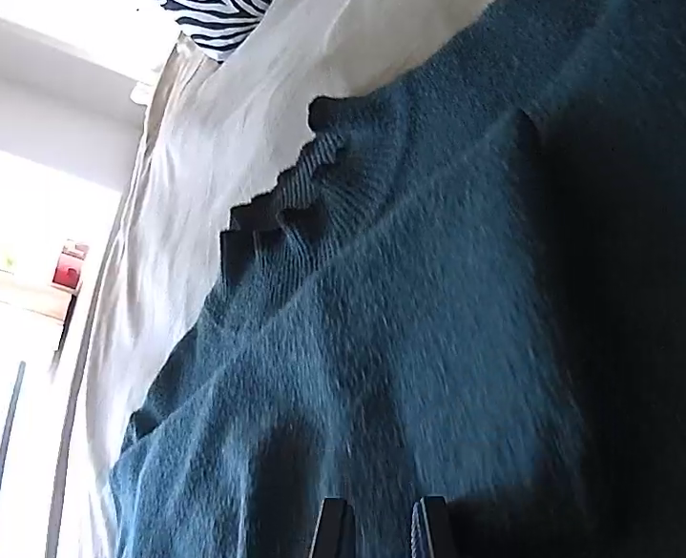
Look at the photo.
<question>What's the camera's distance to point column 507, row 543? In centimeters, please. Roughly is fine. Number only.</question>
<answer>11</answer>
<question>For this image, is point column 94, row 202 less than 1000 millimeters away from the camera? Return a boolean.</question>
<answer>False</answer>
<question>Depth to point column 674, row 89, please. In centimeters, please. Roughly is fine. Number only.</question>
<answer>11</answer>
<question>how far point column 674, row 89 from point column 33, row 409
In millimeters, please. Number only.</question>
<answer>2421</answer>
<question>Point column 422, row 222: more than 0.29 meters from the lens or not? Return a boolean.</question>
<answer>False</answer>
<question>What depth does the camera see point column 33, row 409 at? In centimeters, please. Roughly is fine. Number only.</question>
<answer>208</answer>
